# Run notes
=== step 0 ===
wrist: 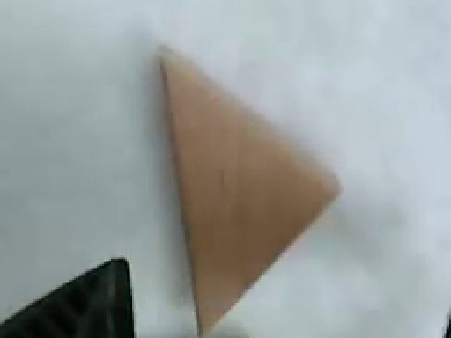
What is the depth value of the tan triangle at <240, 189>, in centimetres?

Maybe 12.5 cm.

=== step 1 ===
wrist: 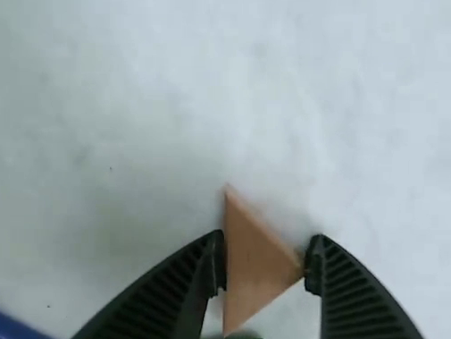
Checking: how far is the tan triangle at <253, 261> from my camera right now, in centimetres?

Around 11.8 cm.

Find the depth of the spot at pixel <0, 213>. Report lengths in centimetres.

Its depth is about 12.4 cm.

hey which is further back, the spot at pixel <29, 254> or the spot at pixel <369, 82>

The spot at pixel <29, 254>.

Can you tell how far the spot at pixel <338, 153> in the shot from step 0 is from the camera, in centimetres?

It's 12.7 cm away.

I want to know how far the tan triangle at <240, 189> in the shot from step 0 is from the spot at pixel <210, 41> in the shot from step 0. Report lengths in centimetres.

Somewhere around 2.3 cm.

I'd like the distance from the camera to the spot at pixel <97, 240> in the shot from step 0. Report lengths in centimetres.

Around 13.3 cm.

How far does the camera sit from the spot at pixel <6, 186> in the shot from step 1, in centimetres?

The camera is 12.0 cm from the spot at pixel <6, 186> in the shot from step 1.

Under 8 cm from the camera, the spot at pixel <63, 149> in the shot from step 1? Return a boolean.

False

